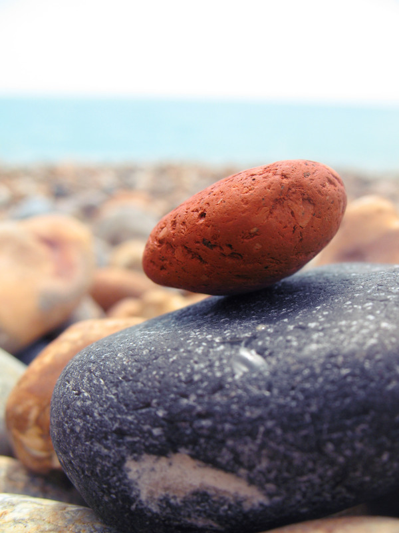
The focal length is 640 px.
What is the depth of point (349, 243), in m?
0.194
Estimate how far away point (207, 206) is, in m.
0.121
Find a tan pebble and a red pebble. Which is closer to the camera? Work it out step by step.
Tan pebble: pixel (42, 388), depth ~ 14.4 cm
Red pebble: pixel (247, 230), depth ~ 11.8 cm
Compare the depths: 11.8 < 14.4
Closer: red pebble
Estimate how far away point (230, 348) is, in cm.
11.1
